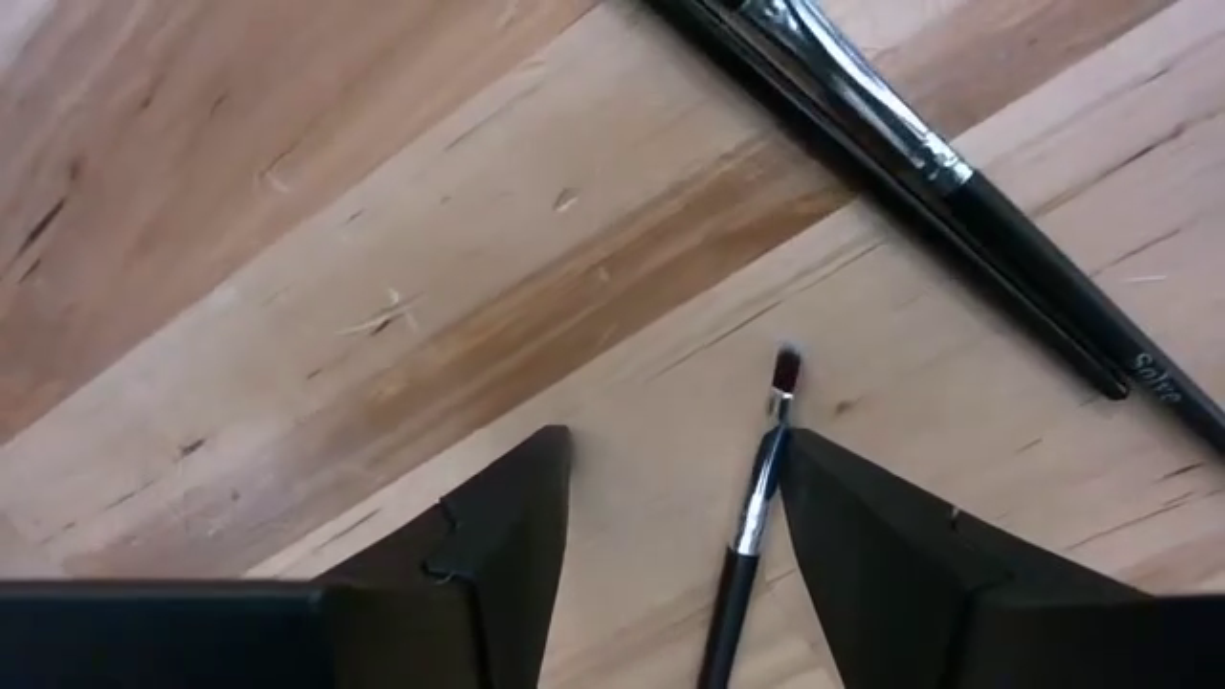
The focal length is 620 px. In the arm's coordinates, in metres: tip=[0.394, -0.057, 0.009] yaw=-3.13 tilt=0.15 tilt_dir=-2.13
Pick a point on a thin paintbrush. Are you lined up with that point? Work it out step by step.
Thin paintbrush: pixel (751, 515)
Spot straight below the gripper: (673, 458)
Error right in the picture ≈ 0.014 m
Error up in the picture ≈ -0.010 m
Picture right, in the arm's axes = (cos(yaw), sin(yaw)) = (cos(-3.13), sin(-3.13)) = (-1.000, -0.012)
Picture up, in the arm's axes = (-sin(yaw), cos(yaw)) = (0.012, -1.000)
Move = error right * picture right + error up * picture up = 0.014 * (-1.000, -0.012) + (-0.010) * (0.012, -1.000) = (-0.014, 0.010) m
Goal = tip + move = (0.394, -0.057) + (-0.014, 0.010) = (0.380, -0.047) m
Length of the move = sqrt((-0.014)^2 + 0.010^2) = 0.017 m
Lined up (within 0.02 m)? 0.017 < 0.02, so yes
